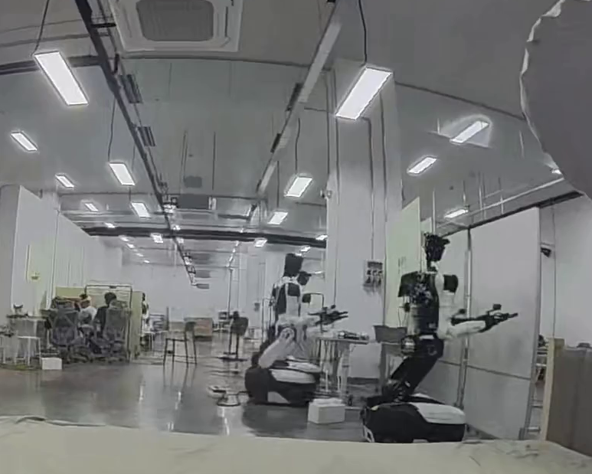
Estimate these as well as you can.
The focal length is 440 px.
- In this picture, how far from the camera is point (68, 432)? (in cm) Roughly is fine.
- 99 centimeters
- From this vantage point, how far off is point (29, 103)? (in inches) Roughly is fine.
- 291 inches
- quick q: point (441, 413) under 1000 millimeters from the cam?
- no
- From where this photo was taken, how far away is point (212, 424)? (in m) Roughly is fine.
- 3.25 meters
